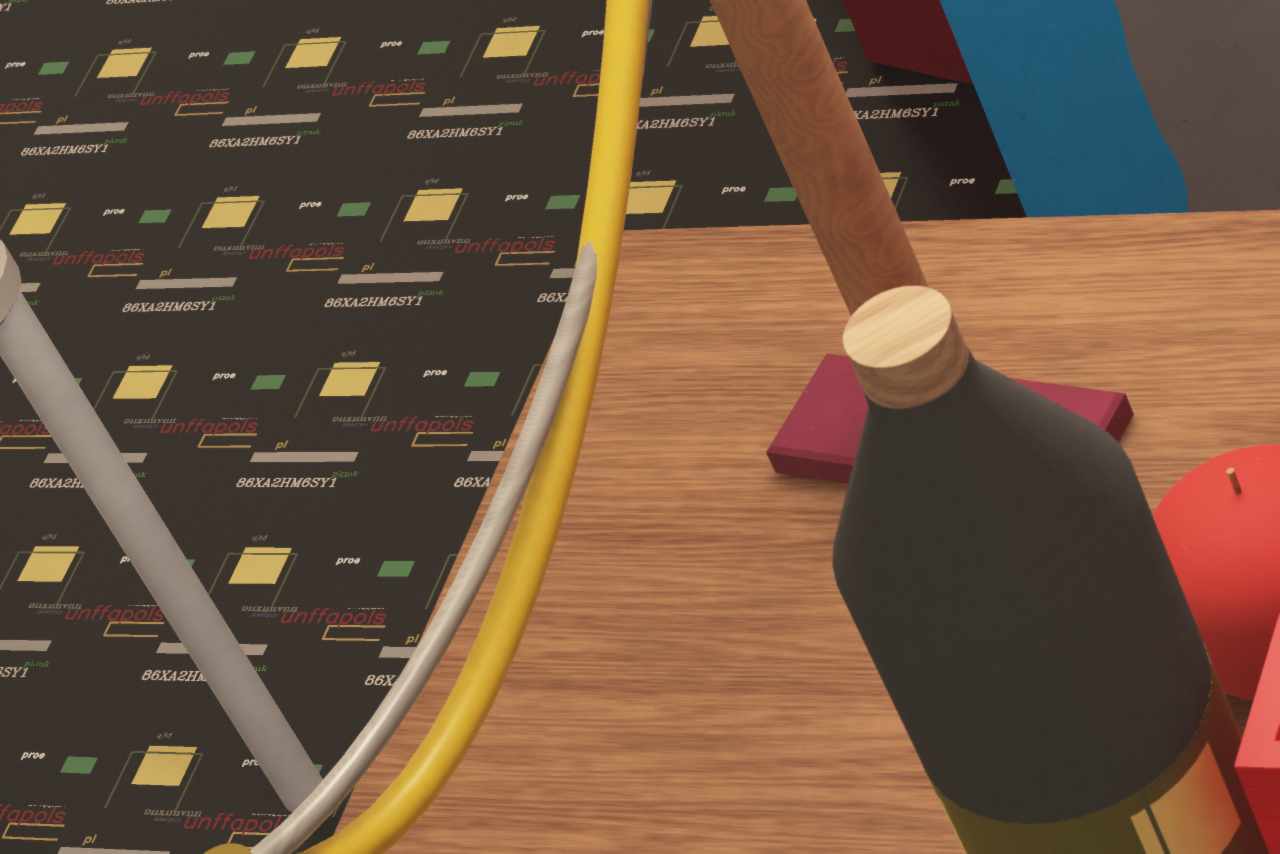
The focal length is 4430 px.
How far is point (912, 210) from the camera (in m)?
2.879
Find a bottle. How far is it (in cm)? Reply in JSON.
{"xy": [1026, 609], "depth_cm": 118.7}
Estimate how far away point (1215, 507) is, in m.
1.415
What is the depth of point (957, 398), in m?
1.173
